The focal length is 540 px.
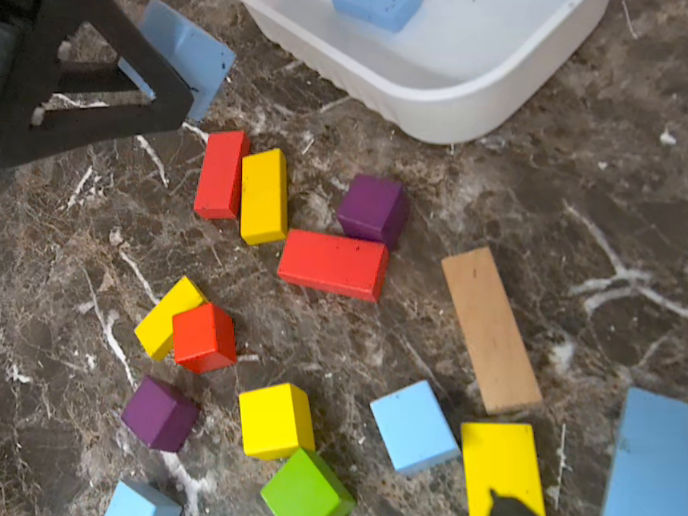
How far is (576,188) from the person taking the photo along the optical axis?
12.78 inches

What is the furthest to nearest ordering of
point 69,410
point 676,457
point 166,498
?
point 69,410 → point 166,498 → point 676,457

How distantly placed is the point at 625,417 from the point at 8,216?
467mm

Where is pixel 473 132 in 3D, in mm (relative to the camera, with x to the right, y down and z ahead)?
(70, -68, 330)

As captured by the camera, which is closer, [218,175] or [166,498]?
[166,498]

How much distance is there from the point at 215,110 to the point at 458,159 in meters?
0.191

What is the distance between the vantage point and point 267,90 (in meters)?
0.409

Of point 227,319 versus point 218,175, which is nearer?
point 227,319

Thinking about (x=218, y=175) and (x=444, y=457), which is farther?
(x=218, y=175)

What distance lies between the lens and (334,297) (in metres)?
0.335

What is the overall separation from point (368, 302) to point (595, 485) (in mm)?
128

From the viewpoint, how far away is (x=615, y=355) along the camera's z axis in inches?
11.48

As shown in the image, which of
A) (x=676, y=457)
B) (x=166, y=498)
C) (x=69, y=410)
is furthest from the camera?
(x=69, y=410)

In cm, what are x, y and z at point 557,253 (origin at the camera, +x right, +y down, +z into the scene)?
(10.6, -0.4, 31.5)

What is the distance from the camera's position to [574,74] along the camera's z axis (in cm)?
34.9

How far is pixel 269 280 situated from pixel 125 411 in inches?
4.62

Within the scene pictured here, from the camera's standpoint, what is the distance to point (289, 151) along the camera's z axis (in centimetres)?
38.3

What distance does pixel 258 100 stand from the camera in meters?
0.409

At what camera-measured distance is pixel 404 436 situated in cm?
26.9

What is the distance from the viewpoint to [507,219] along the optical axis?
328 mm

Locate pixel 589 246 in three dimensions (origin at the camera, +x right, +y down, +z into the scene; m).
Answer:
(0.120, -0.007, 0.312)

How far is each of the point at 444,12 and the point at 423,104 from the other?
0.123 m
